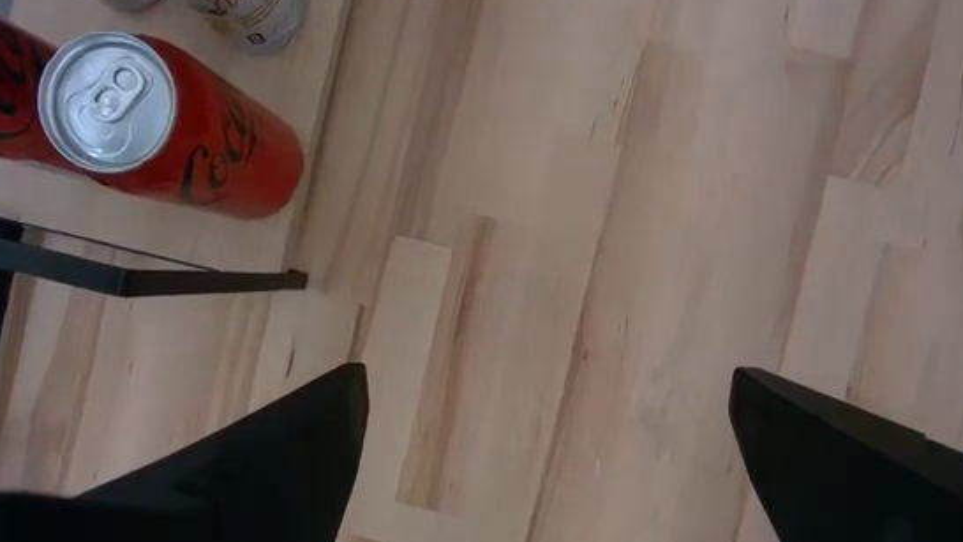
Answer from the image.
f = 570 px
- Give me the width of the can at 149,122, please.
- 5.9 centimetres.
- What would a ruler say the can at 149,122 is, lengthwise?
- 12.2 centimetres.
